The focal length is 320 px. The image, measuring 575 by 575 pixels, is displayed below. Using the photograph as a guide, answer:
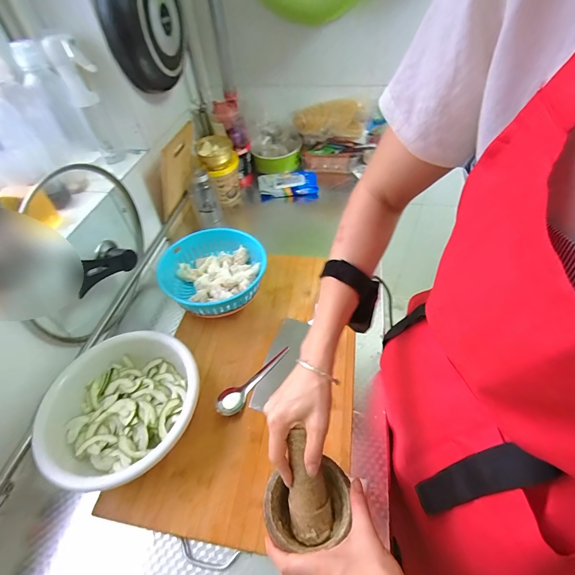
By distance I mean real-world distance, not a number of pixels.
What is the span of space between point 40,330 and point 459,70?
0.65 metres

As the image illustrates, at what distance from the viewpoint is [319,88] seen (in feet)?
3.09

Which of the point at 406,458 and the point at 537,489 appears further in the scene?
the point at 406,458

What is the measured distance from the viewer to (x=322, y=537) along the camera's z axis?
1.168 feet

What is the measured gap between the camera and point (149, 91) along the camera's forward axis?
2.292 feet

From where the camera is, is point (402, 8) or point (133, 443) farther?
point (402, 8)

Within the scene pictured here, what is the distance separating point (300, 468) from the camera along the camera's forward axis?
0.34 metres

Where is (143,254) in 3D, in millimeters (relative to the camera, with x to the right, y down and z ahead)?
(-328, -75, 723)

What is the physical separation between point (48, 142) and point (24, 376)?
0.41 m

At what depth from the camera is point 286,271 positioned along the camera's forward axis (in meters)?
0.75

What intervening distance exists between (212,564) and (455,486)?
32.8cm

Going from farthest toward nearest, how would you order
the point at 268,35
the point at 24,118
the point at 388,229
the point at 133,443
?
the point at 268,35 → the point at 24,118 → the point at 133,443 → the point at 388,229

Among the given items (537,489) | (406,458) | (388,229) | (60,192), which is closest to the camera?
(537,489)

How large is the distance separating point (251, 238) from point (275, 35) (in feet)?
2.79

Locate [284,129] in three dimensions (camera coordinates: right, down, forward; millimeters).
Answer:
(-8, -500, 1007)

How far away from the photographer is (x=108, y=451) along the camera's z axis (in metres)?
0.48

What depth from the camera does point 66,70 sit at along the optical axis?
1.866 feet

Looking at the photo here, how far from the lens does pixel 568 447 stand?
0.18 m

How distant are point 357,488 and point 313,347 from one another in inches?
6.46

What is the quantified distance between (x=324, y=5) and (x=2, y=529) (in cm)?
143.6

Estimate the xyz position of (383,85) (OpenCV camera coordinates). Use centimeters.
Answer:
(29.9, -62.8, 98.6)

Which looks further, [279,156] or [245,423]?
[279,156]

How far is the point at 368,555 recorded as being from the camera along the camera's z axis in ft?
0.96
